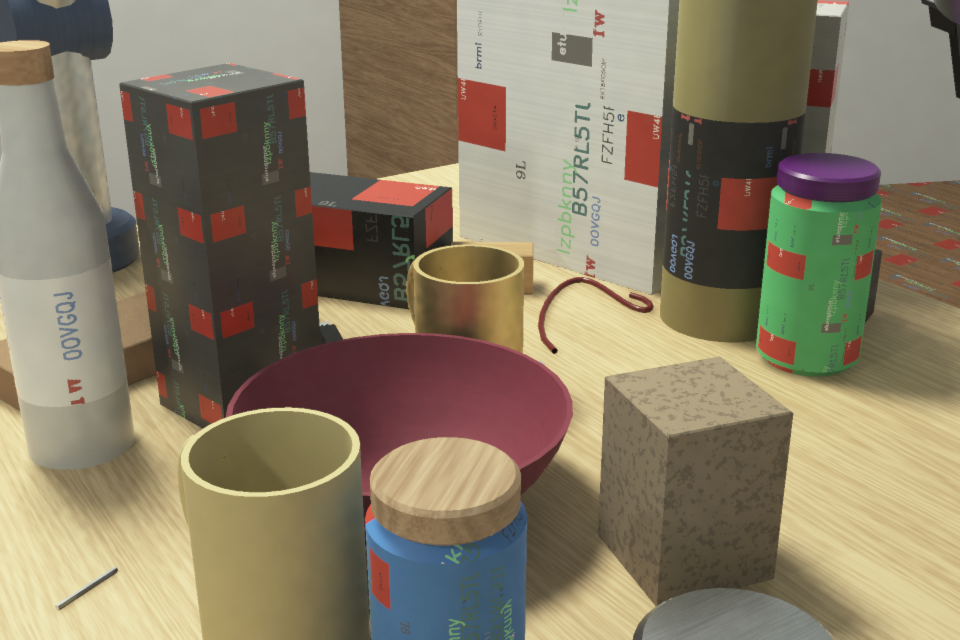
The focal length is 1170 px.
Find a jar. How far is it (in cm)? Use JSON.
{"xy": [818, 263], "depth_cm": 72.7}
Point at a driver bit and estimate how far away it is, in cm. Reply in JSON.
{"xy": [86, 588], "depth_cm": 55.6}
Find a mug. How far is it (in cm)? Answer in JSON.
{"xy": [277, 537], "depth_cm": 45.3}
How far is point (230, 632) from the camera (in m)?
0.475
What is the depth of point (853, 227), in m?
0.718
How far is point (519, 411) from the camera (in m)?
0.657
